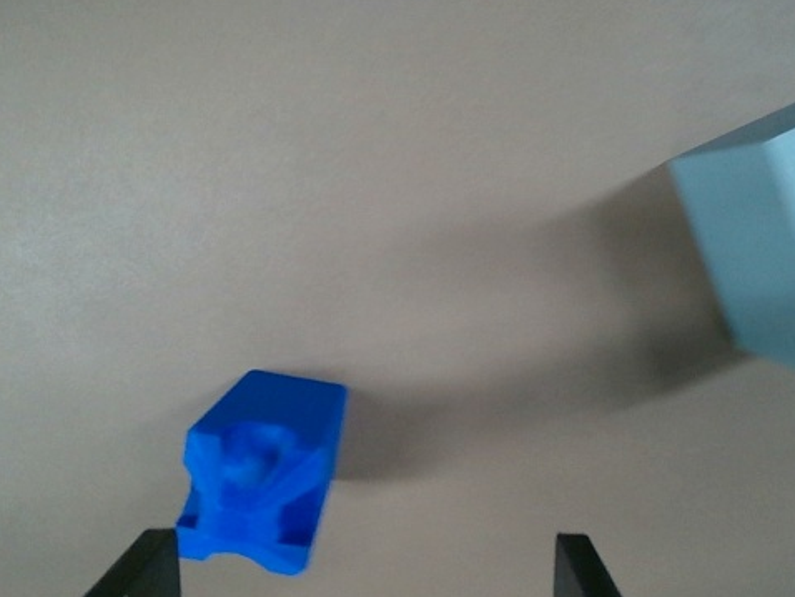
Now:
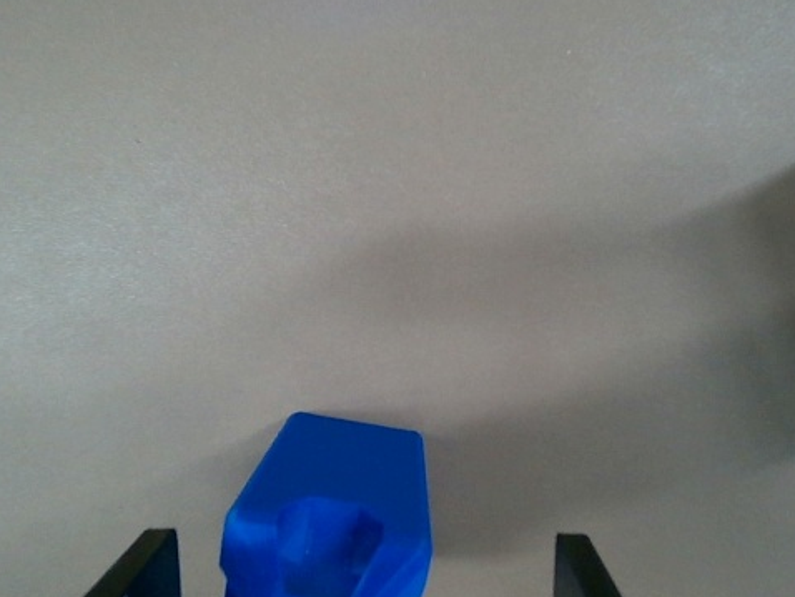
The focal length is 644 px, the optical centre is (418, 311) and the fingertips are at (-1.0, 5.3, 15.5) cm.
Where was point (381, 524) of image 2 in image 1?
[297, 438]
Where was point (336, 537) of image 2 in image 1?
[265, 449]
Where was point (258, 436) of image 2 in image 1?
[221, 387]
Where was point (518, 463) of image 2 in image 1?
[418, 411]
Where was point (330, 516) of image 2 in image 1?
[262, 435]
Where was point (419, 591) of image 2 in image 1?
[321, 483]
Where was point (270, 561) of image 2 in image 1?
[216, 461]
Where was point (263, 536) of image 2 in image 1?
[211, 443]
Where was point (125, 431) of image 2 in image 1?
[121, 385]
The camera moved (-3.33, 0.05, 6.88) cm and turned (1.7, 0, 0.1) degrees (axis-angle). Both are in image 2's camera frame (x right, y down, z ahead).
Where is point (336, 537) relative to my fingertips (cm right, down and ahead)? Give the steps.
In image 1: (265, 449)
Lens distortion: small
Corrected for the turn = (265, 449) rotated by (-1.7, 0, -0.1) degrees = (264, 469)
Shift in x = 264 - 336 = -72 px
Pixels from centre = 264 - 418 = -154 px
Depth = (focal length × move right - pixels from centre × move ahead) / shift = (644 × (-3.33) - (-154) × 6.88) / (-72) = (-2144.52 - (-1059.52)) / (-72) = -1085 / (-72) = 15.1 cm
Right of the camera = (x - centre x) × depth / focal length = (336 - 418) × 15.1 / 644 = -1.9 cm
Down from the camera = (y - centre y) × depth / focal length = (537 - 311) × 15.1 / 644 = 5.3 cm
From the fingertips = (right, down, depth) - fingertips = (-1.9, 5.3, 15.1) - (-1.0, 5.3, 15.5) = (-0.9, 0.0, -0.4) cm
Between the fingers? yes
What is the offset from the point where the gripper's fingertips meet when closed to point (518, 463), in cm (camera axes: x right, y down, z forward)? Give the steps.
In image 1: (418, 411)
Lens distortion: small
Corrected for the turn = (418, 411) rotated by (-1.7, 0, -0.1) degrees = (418, 431)
Shift in x = 418 - 518 = -100 px
Pixels from centre = 418 - 418 = 0 px
Depth = (focal length × move right - pixels from centre × move ahead) / shift = (644 × (-3.33) - 0 × 6.88) / (-100) = (-2144.52 - 0) / (-100) = -2144.52 / (-100) = 21.4 cm
Right of the camera = (x - centre x) × depth / focal length = (518 - 418) × 21.4 / 644 = 3.3 cm
Down from the camera = (y - centre y) × depth / focal length = (463 - 311) × 21.4 / 644 = 5.1 cm
From the fingertips = (right, down, depth) - fingertips = (3.3, 5.1, 21.4) - (-1.0, 5.3, 15.5) = (4.3, -0.2, 5.9) cm
Between the fingers? no
